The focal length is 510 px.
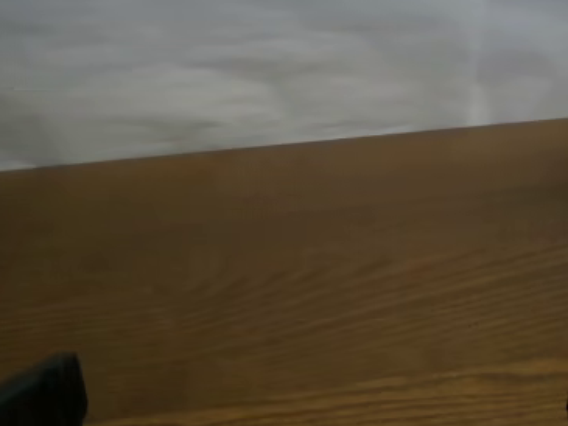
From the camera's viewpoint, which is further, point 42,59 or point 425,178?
point 42,59

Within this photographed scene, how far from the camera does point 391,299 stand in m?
0.37

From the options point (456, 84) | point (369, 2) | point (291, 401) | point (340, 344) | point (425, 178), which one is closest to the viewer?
point (291, 401)

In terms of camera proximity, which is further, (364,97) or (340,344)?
(364,97)

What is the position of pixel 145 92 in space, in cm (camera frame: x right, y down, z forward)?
(-16.1, -14.2, 60.3)

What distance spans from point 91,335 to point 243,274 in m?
0.12

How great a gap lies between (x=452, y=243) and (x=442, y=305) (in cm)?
8.1

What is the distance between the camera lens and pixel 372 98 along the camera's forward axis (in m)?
0.62

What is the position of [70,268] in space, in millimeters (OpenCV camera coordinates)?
(-182, 47, 448)

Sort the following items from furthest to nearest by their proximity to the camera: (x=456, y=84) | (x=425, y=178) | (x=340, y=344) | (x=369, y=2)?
(x=456, y=84)
(x=369, y=2)
(x=425, y=178)
(x=340, y=344)

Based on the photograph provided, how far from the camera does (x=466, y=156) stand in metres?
0.56

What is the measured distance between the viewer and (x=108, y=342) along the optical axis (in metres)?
0.36

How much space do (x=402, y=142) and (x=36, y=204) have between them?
42.2cm

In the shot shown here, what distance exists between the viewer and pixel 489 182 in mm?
506

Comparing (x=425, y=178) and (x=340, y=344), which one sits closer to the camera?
(x=340, y=344)

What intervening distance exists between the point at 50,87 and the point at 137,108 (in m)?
0.10

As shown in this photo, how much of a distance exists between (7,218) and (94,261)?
0.15m

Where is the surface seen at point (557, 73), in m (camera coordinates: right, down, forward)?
(0.348, -0.177, 0.610)

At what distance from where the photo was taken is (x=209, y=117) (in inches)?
24.56

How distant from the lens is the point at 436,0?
56.5 cm

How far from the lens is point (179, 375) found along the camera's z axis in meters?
0.33

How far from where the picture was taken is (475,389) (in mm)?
294

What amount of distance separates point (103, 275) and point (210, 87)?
273 mm
